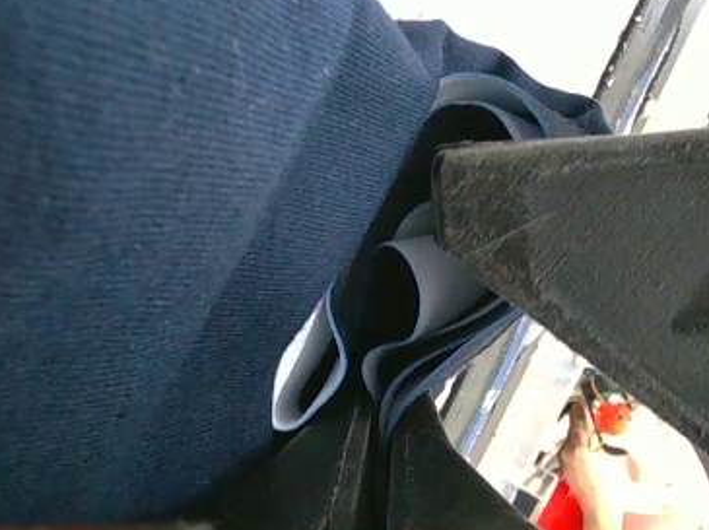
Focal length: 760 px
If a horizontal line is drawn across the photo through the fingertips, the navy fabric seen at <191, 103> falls above it.
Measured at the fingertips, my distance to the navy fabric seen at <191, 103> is 95 millimeters.
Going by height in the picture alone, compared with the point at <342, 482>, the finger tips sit higher.
